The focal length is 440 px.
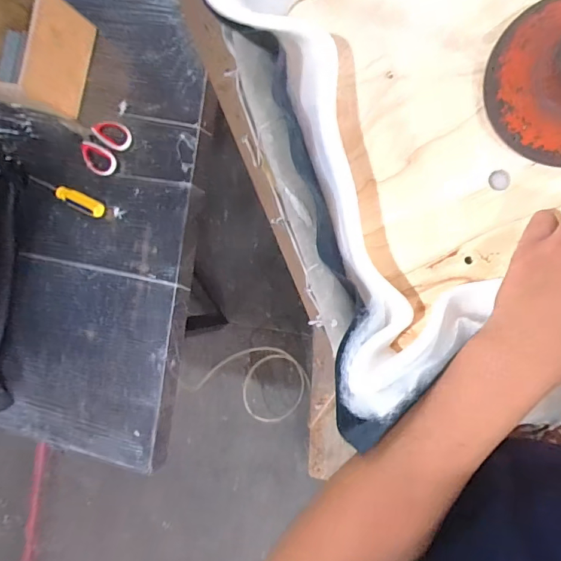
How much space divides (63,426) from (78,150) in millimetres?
595

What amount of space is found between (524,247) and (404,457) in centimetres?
19.0

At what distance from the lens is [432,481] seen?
0.990ft

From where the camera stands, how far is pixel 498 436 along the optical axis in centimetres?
30.7

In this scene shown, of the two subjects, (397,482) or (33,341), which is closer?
(397,482)

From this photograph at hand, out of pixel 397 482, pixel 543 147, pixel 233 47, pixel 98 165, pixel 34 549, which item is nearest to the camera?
pixel 397 482

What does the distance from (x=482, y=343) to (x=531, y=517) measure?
0.397ft

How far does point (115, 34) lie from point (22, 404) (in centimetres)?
84.4

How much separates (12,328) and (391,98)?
1001 mm

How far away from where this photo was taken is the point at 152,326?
92.4cm

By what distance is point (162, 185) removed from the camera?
898 mm

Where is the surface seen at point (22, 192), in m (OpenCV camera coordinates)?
(-0.568, -0.192, 1.004)

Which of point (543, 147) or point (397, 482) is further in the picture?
point (543, 147)

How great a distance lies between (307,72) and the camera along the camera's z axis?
43.8cm

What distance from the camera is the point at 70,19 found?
3.029 feet

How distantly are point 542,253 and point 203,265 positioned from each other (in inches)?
59.43

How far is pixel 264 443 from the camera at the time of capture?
5.620 ft

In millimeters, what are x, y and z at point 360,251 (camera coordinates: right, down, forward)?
(73, -26, 401)

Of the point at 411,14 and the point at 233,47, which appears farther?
the point at 233,47

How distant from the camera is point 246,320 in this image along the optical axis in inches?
67.94

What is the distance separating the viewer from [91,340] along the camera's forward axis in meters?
0.98

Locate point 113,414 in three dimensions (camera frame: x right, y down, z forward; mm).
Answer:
(-359, 290, 966)

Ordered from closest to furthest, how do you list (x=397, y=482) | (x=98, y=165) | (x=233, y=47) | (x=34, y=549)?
(x=397, y=482) → (x=233, y=47) → (x=98, y=165) → (x=34, y=549)
